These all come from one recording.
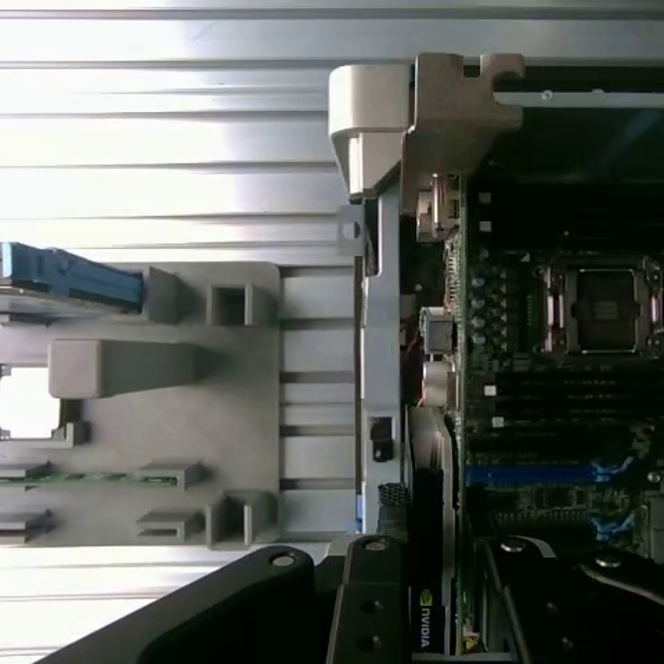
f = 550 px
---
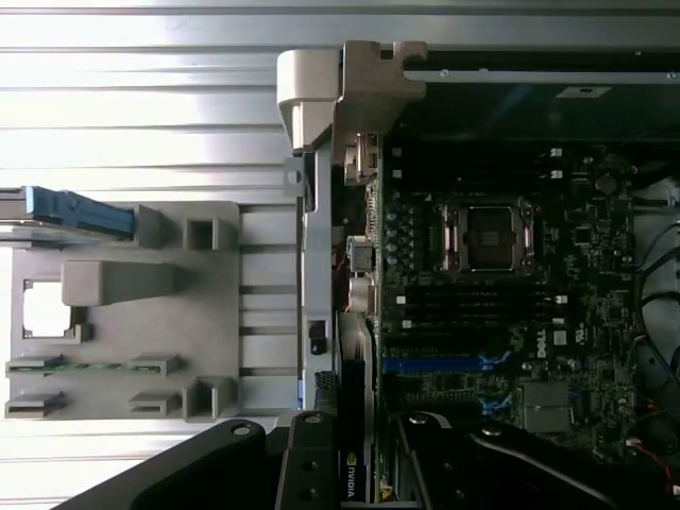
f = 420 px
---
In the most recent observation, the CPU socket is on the right.
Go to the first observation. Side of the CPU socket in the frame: right.
